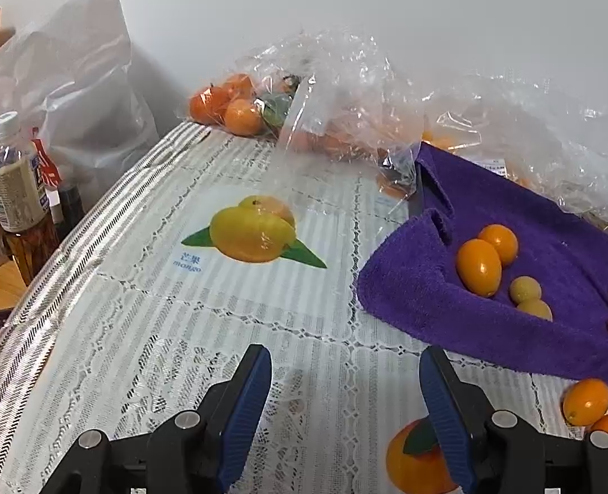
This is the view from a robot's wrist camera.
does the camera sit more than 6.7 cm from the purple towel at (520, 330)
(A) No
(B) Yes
(B) Yes
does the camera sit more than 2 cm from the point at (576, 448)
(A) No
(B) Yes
(B) Yes
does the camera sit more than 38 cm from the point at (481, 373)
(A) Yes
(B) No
(B) No
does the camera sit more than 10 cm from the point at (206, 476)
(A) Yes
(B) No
(B) No
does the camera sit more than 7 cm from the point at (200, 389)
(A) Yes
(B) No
(A) Yes
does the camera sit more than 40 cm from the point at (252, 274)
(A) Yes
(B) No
(B) No
